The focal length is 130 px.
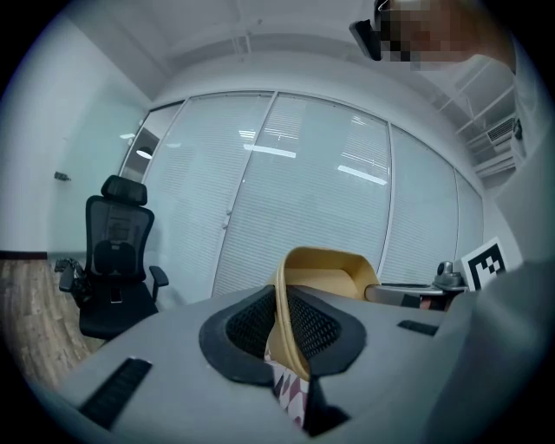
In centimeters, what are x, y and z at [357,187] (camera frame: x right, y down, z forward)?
(53.9, -22.7, 79.5)

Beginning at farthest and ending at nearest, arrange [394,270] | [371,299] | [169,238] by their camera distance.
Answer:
[169,238] > [394,270] > [371,299]

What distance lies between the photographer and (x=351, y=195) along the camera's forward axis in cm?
79.4

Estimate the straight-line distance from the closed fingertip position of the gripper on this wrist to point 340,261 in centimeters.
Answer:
8.9

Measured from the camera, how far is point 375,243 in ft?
2.47

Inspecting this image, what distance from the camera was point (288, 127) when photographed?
0.86m

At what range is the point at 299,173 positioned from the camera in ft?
2.71

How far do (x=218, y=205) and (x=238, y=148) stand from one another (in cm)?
45.0

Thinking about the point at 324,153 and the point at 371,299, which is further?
the point at 324,153

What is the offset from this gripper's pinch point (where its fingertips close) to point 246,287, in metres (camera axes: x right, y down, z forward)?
(-0.214, 0.381, 0.678)

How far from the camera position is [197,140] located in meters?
0.92

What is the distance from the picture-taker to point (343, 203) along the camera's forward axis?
793 mm

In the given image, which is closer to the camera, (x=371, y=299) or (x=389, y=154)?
(x=371, y=299)

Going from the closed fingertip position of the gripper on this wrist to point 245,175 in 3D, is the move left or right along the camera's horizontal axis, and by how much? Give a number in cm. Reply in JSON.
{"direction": "left", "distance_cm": 22.9}

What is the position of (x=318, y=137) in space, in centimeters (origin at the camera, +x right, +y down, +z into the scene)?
(29.6, -61.6, 84.2)

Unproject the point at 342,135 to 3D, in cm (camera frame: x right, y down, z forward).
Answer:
(48.5, -65.2, 83.4)

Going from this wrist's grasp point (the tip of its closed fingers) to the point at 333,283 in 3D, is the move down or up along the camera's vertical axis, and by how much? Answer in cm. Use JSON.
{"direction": "down", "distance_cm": 2.9}

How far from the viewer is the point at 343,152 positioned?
82.2cm

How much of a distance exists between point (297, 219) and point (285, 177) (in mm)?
289

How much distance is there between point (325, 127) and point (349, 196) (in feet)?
1.89

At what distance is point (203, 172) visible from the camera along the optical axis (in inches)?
34.66

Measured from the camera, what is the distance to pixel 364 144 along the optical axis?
0.82 metres

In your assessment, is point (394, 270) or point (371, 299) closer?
point (371, 299)

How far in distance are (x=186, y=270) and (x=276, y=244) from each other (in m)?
0.70

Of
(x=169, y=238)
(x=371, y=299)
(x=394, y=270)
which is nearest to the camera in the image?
(x=371, y=299)

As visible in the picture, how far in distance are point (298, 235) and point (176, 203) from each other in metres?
0.96

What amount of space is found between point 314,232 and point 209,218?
2.314ft
